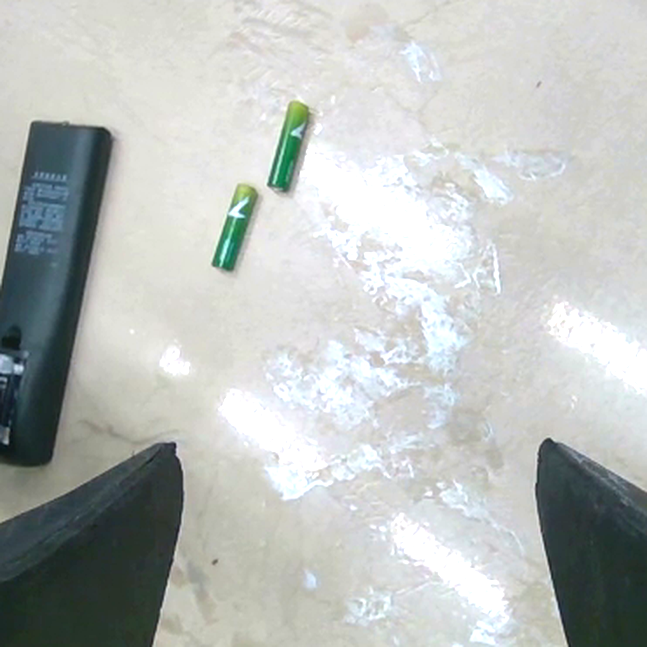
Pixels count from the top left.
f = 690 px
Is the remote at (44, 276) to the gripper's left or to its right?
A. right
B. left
B.
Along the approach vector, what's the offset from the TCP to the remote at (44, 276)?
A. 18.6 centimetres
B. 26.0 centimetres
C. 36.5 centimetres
A.
